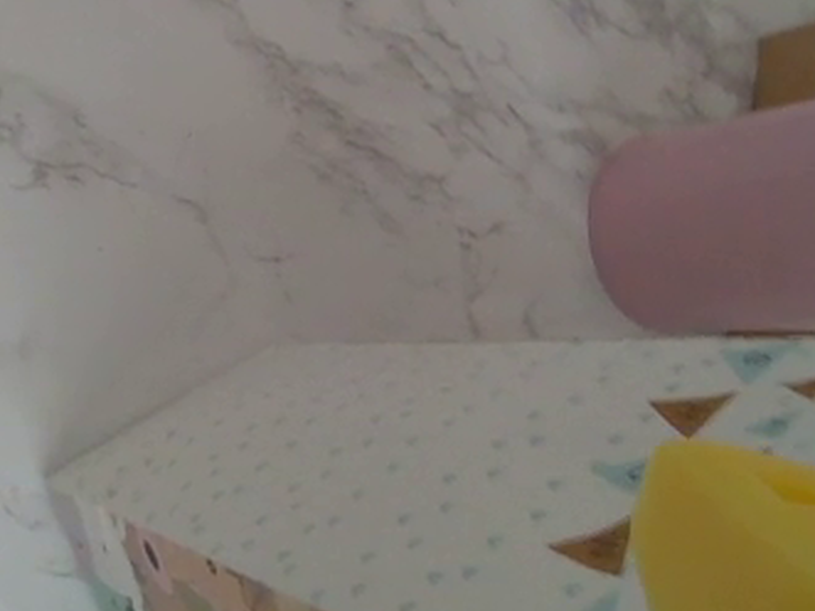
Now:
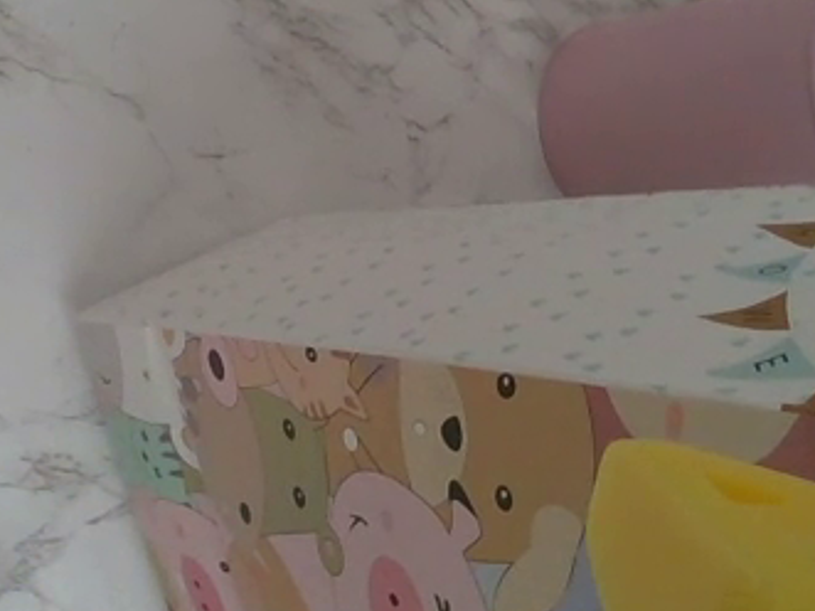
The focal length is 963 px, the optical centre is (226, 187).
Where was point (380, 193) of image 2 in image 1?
[432, 298]
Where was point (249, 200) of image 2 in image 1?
[306, 303]
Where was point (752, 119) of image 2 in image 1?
[799, 233]
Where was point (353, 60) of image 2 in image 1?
[406, 169]
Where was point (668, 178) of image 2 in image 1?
[718, 289]
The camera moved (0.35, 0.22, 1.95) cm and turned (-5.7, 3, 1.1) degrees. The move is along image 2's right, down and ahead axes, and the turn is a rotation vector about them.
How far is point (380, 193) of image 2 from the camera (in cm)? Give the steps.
Same point in image 1: (432, 298)
Lens distortion: small
With the camera's turn undone = (432, 298) rotated by (5.7, -3, -1.1) degrees = (380, 198)
Disparity in y = 198 - 193 = 5 px, too small to triangulate
Depth by eye ≈ 43.0 cm
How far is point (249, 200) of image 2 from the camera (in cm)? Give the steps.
Same point in image 1: (306, 303)
Lens distortion: small
With the camera's turn undone = (306, 303) rotated by (5.7, -3, -1.1) degrees = (256, 205)
Disparity in x = 256 - 249 = 7 px, too small to triangulate
Depth by eye ≈ 39.6 cm
